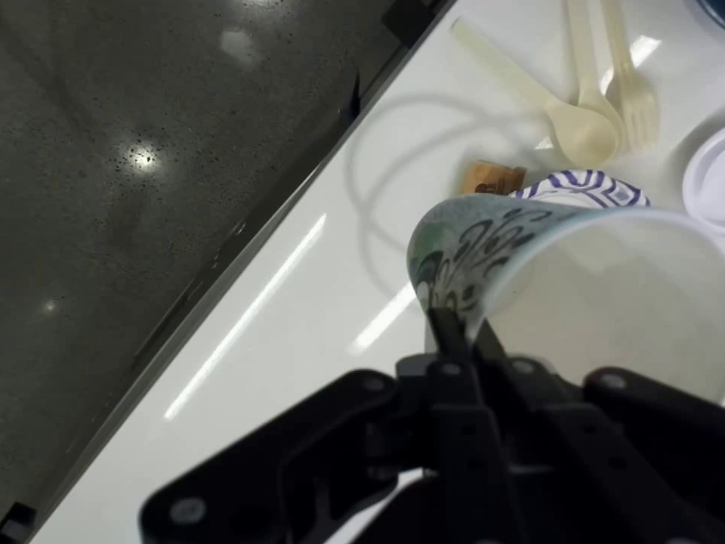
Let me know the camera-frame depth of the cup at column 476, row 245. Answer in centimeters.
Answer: 17.1 cm
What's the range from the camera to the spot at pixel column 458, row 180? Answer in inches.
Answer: 17.0 in
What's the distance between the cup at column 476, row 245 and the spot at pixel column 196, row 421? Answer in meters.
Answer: 0.432 m
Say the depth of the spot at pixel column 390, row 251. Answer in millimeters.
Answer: 456 mm
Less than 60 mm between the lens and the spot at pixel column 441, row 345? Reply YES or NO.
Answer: NO
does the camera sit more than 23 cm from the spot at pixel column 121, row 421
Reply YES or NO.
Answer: YES
